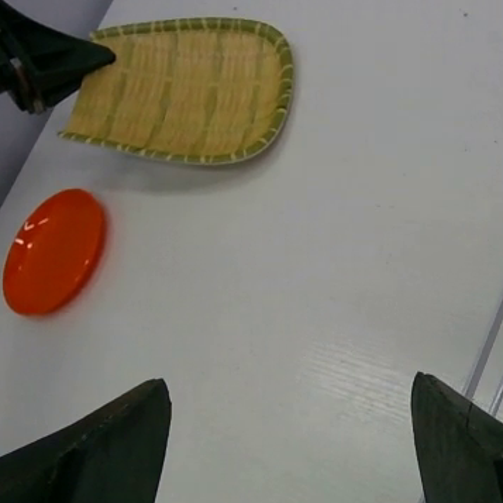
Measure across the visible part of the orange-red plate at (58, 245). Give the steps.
Actual size: about 14.7 cm
Opposite edges: (24, 314), (85, 192)
Size in the image = sqrt((85 - 24)^2 + (314 - 192)^2) = 136 px
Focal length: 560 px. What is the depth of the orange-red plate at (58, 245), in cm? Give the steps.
Depth = focal length * actual size / size in the image = 560 * 14.7 / 136 = 60.5 cm
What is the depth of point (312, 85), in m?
0.511
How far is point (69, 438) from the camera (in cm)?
10.0
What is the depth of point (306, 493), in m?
0.372
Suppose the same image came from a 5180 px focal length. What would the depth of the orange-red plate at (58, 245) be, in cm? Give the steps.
Depth = focal length * actual size / size in the image = 5180 * 14.7 / 136 = 559.9 cm
